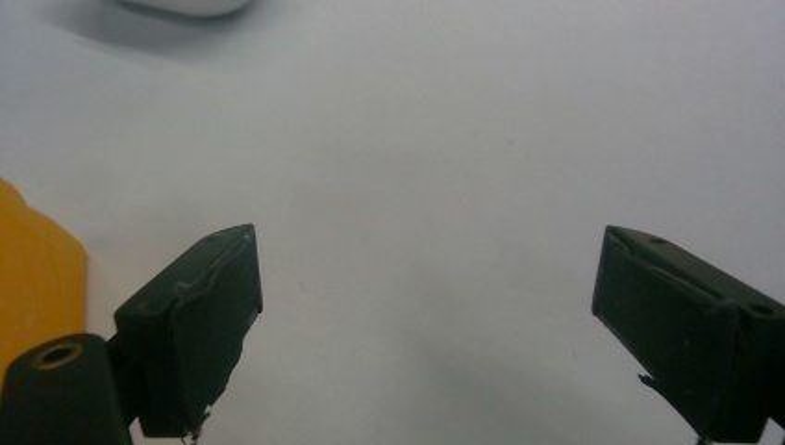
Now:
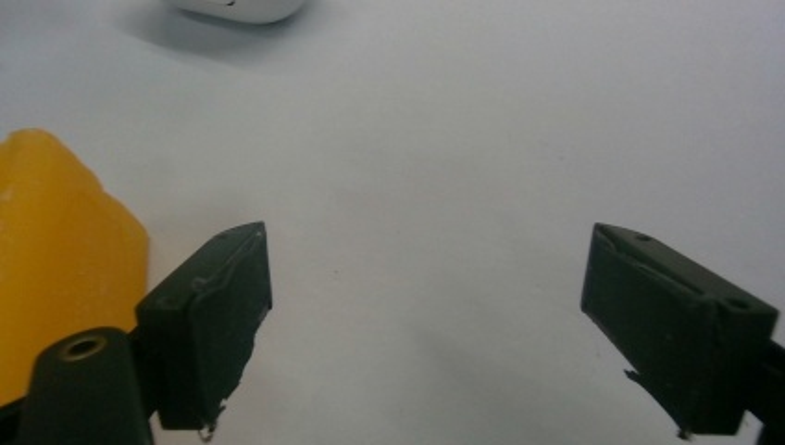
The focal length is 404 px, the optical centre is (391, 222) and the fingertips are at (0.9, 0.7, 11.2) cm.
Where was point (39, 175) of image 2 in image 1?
out of view
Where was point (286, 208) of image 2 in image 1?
[243, 216]
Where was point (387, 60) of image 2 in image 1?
[348, 57]
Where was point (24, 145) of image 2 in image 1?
out of view
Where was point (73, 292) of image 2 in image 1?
out of view
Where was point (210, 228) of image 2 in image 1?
[158, 243]
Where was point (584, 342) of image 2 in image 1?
[572, 343]
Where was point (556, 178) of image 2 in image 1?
[539, 180]
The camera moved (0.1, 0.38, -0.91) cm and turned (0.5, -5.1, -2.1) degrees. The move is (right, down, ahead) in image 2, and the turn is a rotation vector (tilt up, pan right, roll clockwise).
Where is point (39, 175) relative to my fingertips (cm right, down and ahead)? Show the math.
Match in image 1: out of view, so can't triangulate
Depth ≈ 12.2 cm
Right of the camera ≈ -10.8 cm
Down from the camera ≈ -1.4 cm
Offset = (right, down, depth) − fingertips = (-10.8, -1.4, 12.2) − (0.9, 0.7, 11.2) = (-11.7, -2.1, 1.0) cm
If I closed now, would that point be between the fingertips? no
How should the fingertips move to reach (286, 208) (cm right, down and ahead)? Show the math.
Match in image 1: (243, 216)
Lens distortion: small
Without the rotation = (243, 216) rotated by (-0.5, 5.1, 2.1) degrees = (283, 215)
Shift in y = 215 − 208 = 7 px, too small to triangulate
Depth ≈ 19.0 cm
Right of the camera = (x − centre x) × depth ÷ focal length = (286 − 391) × 19.0 ÷ 404 = -4.9 cm
Down from the camera = (y − centre y) × depth ÷ focal length = (208 − 222) × 19.0 ÷ 404 = -0.7 cm
Offset = (right, down, depth) − fingertips = (-4.9, -0.7, 19.0) − (0.9, 0.7, 11.2) = (-5.8, -1.4, 7.8) cm
If I closed now, would that point be between the fingertips? no
